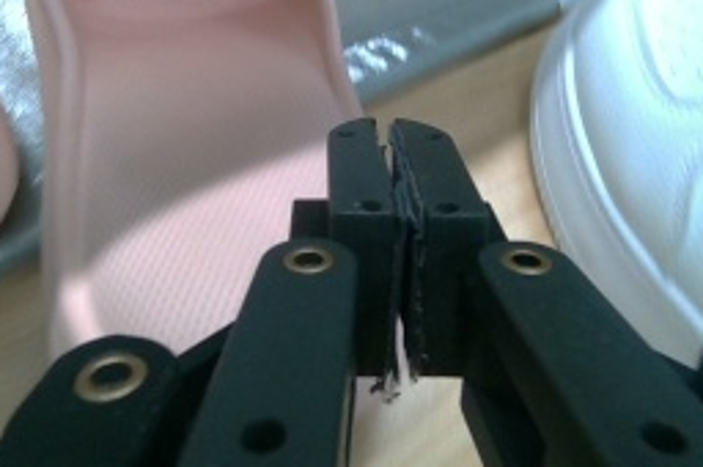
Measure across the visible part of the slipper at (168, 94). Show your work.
Actual size: about 8.7 cm
Opposite edges: (44, 105), (348, 80)
Size in the image = sqrt((348 - 44)^2 + (105 - 80)^2) = 305 px
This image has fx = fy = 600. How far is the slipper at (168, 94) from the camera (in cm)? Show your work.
Distance from the camera = focal length * actual size / size in the image = 600 * 8.7 / 305 = 17.1 cm
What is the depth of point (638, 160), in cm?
17.7
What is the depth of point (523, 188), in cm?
21.9
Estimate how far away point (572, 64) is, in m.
0.214
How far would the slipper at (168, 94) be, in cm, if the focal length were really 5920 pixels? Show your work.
Distance from the camera = focal length * actual size / size in the image = 5920 * 8.7 / 305 = 168.9 cm
